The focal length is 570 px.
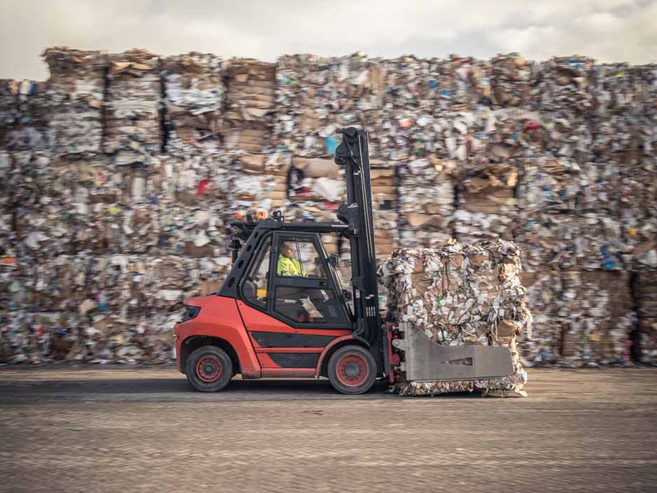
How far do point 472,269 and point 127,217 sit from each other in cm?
559

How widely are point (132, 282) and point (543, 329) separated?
6.29 m

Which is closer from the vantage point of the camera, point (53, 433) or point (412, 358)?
point (53, 433)

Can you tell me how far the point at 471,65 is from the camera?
9442 millimetres

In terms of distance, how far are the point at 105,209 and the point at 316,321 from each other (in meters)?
4.71

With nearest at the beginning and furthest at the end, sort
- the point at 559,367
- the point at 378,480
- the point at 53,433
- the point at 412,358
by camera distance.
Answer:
the point at 378,480, the point at 53,433, the point at 412,358, the point at 559,367

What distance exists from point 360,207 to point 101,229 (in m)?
4.79

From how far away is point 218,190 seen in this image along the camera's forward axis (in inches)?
360

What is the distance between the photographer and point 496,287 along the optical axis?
6.03 m

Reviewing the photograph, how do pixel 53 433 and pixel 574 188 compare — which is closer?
pixel 53 433

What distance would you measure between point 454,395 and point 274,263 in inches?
94.0

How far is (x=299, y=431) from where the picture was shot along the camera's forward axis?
4507mm

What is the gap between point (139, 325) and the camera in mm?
8782

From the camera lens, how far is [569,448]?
4020 millimetres

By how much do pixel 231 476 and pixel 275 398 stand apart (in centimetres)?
254

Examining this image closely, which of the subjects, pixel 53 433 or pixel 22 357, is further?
pixel 22 357

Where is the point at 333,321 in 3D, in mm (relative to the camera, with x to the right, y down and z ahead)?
(49, 811, 6137)

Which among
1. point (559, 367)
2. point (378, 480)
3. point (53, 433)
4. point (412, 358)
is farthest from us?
point (559, 367)

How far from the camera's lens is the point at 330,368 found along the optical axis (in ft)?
20.0

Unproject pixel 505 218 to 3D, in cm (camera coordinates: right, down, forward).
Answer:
(276, -43, 891)

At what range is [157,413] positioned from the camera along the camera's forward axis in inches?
202

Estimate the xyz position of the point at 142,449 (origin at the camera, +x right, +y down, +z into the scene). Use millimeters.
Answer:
(-1301, 1422, 3990)

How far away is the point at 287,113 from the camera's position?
9294mm
